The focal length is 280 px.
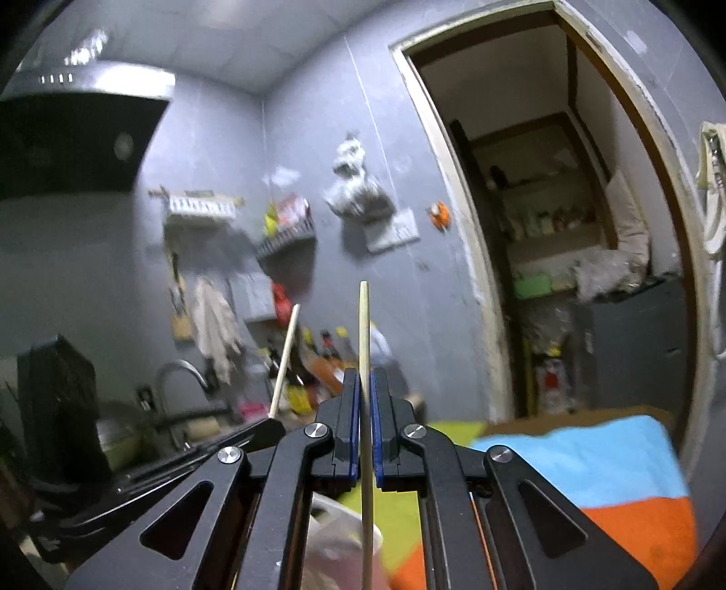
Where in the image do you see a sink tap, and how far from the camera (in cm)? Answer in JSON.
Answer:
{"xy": [194, 371], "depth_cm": 57.9}

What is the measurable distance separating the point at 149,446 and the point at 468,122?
7.807 feet

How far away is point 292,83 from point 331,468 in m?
1.51

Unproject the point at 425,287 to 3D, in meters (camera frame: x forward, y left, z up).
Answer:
(0.774, -0.184, 0.043)

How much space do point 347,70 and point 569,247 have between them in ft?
5.60

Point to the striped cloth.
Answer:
[590,459]

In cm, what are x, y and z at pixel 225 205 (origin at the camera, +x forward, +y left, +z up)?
(83.3, 45.8, 33.3)

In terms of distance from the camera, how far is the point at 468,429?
1.599 feet

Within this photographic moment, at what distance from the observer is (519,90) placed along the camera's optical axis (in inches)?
48.76

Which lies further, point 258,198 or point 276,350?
point 258,198

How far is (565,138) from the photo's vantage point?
4.282 ft

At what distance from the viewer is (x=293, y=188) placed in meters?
1.05

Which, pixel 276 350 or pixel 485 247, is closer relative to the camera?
pixel 485 247

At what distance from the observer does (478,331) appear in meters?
0.70

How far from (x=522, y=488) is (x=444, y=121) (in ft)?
3.24

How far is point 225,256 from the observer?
93.6cm

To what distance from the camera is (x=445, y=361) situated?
755mm

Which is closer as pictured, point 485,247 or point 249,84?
point 485,247

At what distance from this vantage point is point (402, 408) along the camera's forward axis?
3.62 inches
